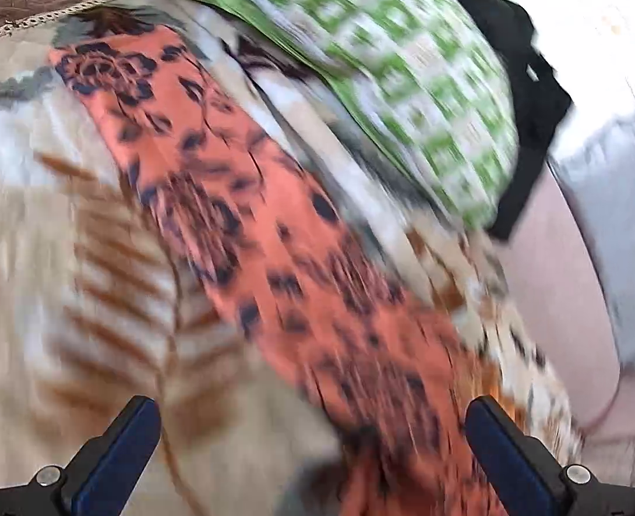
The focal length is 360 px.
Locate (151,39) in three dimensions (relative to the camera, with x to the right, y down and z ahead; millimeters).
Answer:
(-136, -187, 235)

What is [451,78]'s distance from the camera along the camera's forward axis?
324mm

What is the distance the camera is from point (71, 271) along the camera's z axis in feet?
0.447

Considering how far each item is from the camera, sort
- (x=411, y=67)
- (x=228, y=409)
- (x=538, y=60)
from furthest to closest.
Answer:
(x=538, y=60), (x=411, y=67), (x=228, y=409)

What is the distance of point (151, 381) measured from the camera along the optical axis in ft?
0.458

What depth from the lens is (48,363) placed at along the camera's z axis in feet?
0.357

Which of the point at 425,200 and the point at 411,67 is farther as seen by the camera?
the point at 425,200

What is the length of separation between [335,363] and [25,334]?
0.509 feet

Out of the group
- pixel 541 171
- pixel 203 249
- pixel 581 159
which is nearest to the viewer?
pixel 203 249

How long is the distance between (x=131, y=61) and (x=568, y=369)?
2.835 ft

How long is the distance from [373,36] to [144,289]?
0.301 metres

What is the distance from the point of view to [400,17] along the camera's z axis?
28.8cm

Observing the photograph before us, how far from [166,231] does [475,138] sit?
0.331m

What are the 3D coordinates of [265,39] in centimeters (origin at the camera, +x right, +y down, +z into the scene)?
(-5.1, -22.8, 31.9)

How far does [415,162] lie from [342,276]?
8.09 inches

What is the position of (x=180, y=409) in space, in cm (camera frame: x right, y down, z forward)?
(-6.2, 6.7, 14.3)

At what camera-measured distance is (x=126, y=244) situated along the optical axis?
0.540 feet

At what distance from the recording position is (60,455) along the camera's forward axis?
93 millimetres

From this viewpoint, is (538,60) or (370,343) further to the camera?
(538,60)

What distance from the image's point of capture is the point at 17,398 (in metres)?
0.093

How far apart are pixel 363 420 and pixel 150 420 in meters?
0.113

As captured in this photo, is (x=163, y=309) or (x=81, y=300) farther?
(x=163, y=309)

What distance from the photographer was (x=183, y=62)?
24.9 centimetres
